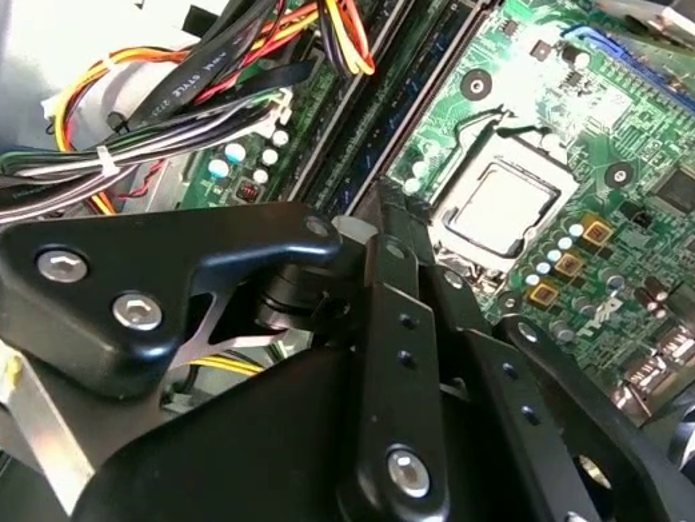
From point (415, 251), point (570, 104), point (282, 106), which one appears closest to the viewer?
point (415, 251)

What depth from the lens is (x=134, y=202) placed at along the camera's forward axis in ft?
0.738

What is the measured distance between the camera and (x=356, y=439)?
6.5 centimetres

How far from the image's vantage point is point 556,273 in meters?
0.240

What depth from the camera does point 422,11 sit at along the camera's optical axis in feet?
0.585

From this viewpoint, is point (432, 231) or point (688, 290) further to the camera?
point (688, 290)

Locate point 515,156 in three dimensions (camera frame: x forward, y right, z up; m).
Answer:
(0.208, 0.066, 0.041)

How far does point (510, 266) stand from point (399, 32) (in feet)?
0.363

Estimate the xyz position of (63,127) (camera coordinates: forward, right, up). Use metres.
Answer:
(0.193, -0.104, 0.049)

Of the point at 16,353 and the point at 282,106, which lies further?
the point at 282,106

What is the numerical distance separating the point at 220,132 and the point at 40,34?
0.108 meters

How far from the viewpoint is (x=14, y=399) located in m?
0.071

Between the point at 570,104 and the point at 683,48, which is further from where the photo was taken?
the point at 570,104

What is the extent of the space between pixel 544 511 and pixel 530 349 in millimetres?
51

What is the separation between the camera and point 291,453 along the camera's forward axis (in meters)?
0.067

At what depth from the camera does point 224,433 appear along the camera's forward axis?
2.57 inches

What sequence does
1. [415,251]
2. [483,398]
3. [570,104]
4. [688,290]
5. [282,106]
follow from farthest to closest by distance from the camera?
[688,290], [570,104], [282,106], [415,251], [483,398]

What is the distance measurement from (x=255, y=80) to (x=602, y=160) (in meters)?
0.146

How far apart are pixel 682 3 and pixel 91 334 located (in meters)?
0.144

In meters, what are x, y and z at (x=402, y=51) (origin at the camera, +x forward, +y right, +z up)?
(0.187, 0.019, 0.075)

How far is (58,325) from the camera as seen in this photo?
66 millimetres

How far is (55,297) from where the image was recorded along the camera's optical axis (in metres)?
0.067

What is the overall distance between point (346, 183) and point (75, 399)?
0.154 meters
